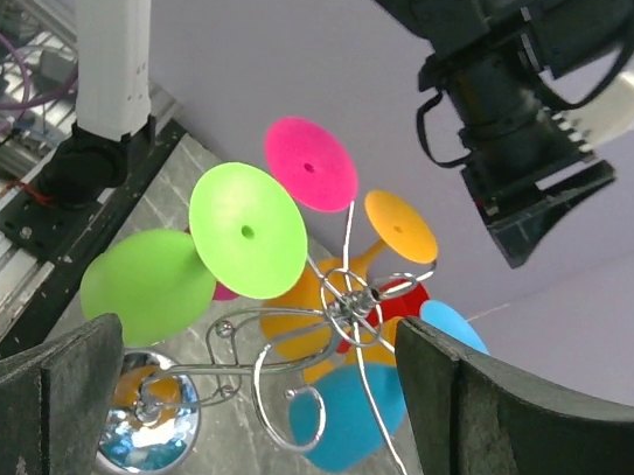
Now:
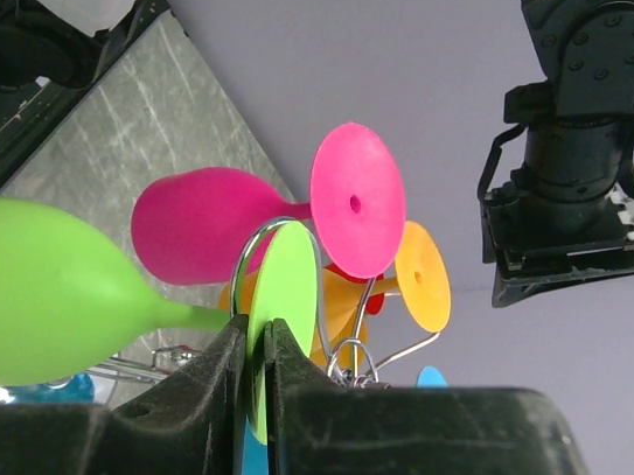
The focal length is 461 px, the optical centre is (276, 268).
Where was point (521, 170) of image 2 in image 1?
[465, 129]
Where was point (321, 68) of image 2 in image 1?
hidden
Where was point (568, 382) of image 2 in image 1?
out of view
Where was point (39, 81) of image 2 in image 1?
[100, 199]
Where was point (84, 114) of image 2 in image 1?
[136, 217]
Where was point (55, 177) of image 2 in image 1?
hidden
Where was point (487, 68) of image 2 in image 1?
hidden
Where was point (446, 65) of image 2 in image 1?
[412, 97]
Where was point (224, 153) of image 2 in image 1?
hidden
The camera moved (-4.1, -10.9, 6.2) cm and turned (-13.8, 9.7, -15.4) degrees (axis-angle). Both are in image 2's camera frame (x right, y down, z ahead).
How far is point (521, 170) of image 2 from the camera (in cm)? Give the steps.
In image 1: (465, 129)
Lens distortion: small
Without the rotation = (465, 129) rotated by (13.8, -9.7, 15.4) degrees = (438, 60)
Disparity in y = 60 - 170 = -110 px
Pixels from centre = 60 - 268 = -208 px
Depth = (focal length * move down - pixels from centre * move ahead) / disparity = (461 * (-10.9) - (-208) * 6.2) / (-110) = (-5024.9 - (-1289.6)) / (-110) = -3735.3 / (-110) = 34.0 cm
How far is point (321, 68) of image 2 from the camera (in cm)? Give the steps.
In image 1: hidden, so can't triangulate
Estimated depth ~ 63.4 cm
